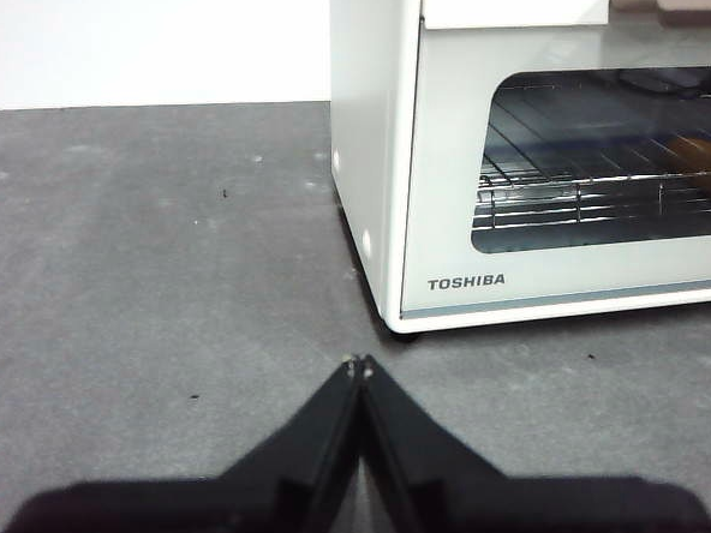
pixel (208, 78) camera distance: 677 millimetres.
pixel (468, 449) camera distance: 84 millimetres.
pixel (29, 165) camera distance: 525 millimetres.
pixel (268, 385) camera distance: 287 millimetres.
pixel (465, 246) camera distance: 262 millimetres.
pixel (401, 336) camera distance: 321 millimetres.
